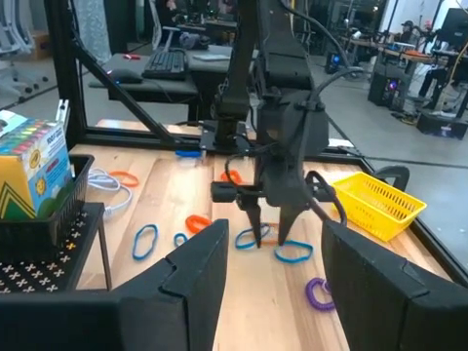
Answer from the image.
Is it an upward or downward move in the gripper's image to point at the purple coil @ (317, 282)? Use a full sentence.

From the wrist cam's viewpoint, getting the tool on the purple coil @ (317, 282) means going down.

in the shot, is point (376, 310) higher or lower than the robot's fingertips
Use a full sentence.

In the shot, point (376, 310) appears lower than the robot's fingertips.

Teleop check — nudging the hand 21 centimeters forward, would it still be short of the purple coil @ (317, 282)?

Yes

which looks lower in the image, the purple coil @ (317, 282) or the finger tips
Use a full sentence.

In the image, the purple coil @ (317, 282) appears lower than the finger tips.

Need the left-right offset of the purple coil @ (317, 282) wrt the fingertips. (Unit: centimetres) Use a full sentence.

With respect to the gripper tips, the lateral displacement of the purple coil @ (317, 282) is 8.6 centimeters right.

